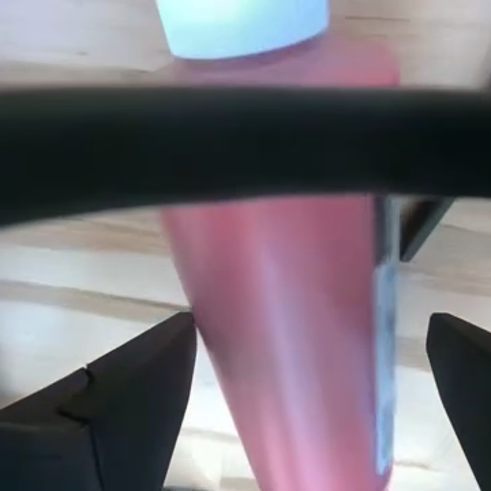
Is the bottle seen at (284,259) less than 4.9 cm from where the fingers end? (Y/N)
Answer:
Y
